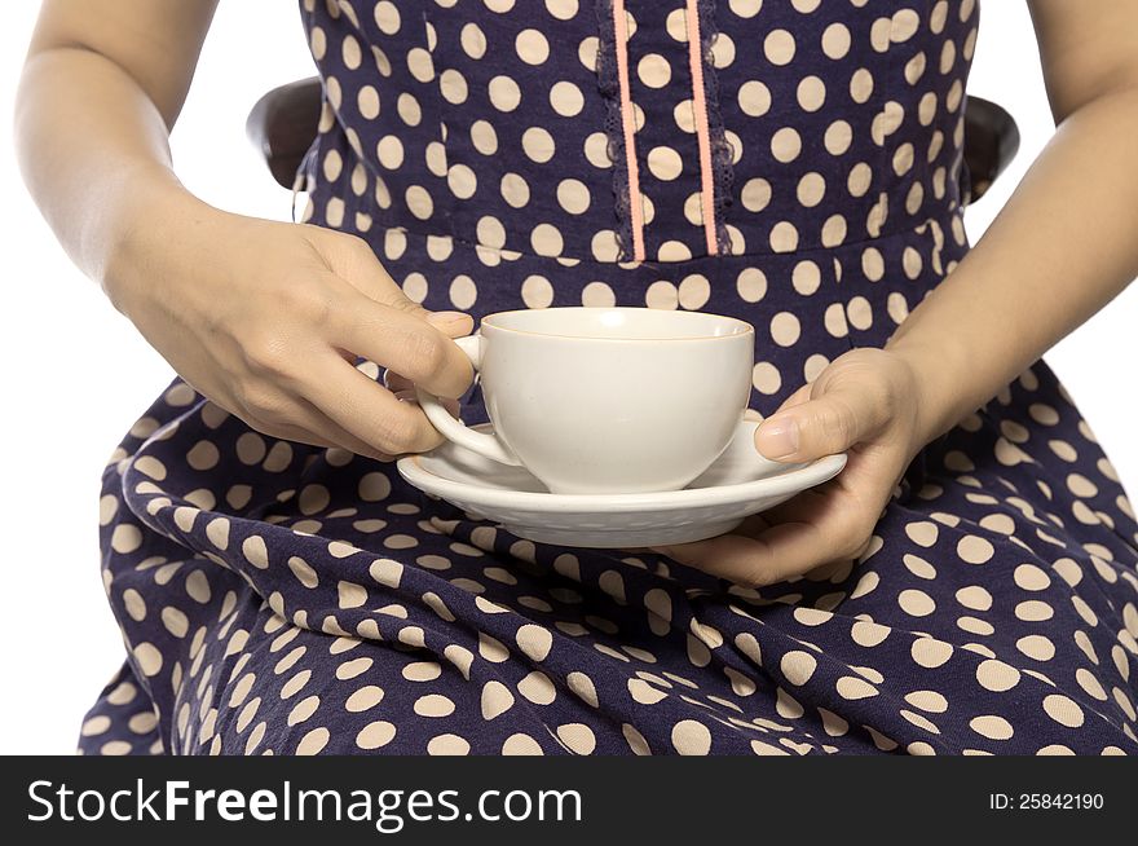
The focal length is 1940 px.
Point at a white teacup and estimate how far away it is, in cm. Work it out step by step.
Pixel: (605, 393)
Opposite edges: (419, 401), (750, 386)
Size in pixels = √((750 − 419)² + (401 − 386)²) = 331 px
Real size ≈ 11.3 cm
Distance = focal length × real size / size in pixels = 1940 × 11.3 / 331 = 66.2 cm
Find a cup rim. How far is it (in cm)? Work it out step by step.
Pixel: (613, 308)
Opposite edges: (481, 321), (753, 329)
Size in pixels = √((753 − 481)² + (329 − 321)²) = 272 px
Real size ≈ 9.6 cm
Distance = focal length × real size / size in pixels = 1940 × 9.6 / 272 = 68.5 cm
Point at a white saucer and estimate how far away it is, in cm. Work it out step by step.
Pixel: (616, 514)
Opposite edges: (410, 483), (845, 463)
Size in pixels = √((845 − 410)² + (483 − 463)²) = 435 px
Real size ≈ 14.4 cm
Distance = focal length × real size / size in pixels = 1940 × 14.4 / 435 = 64.2 cm
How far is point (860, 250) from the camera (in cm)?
84.5
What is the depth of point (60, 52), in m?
0.87
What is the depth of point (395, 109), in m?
0.83
